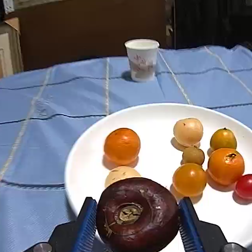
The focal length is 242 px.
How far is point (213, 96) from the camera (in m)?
0.471
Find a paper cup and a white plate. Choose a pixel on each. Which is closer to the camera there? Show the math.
Paper cup: pixel (142, 59), depth ~ 48.8 cm
White plate: pixel (164, 122), depth ~ 36.9 cm
Depths: 36.9 < 48.8
Answer: white plate
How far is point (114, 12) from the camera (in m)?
1.168
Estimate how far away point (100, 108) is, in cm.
44.2
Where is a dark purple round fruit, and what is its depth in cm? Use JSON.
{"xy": [137, 217], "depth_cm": 10.8}
